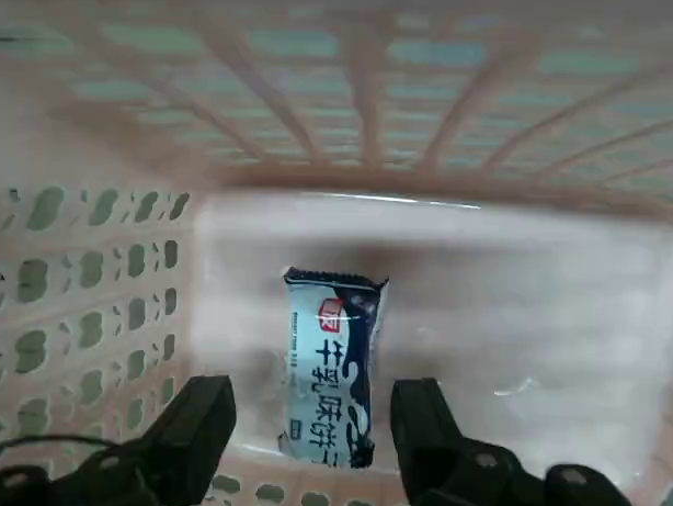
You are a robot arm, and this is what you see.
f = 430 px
1. Depth order question: does pixel (88,270) come after pixel (363,484) going away from the camera? True or false?
false
2. When you look at this photo, can you tell me which of the two, pixel (109,437) or pixel (545,423), is positioned farther away from the camera that took it?
Probably pixel (545,423).
3. How far is pixel (638,390) from me, looking through this camera (mm)?
Depth: 200mm.
4. How far does the camera sit from pixel (241,164) (mm)?
Looks like 184mm.
5. Need depth of pixel (565,222) from the camera. Use mm.
Somewhere near 194mm.
